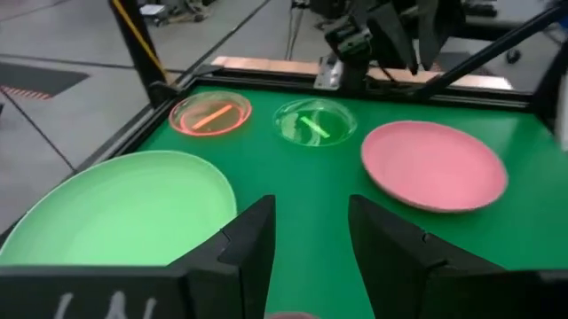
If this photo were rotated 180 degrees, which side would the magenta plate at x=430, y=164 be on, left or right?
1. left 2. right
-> 1
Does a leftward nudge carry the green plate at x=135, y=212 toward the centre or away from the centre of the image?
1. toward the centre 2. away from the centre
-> 2
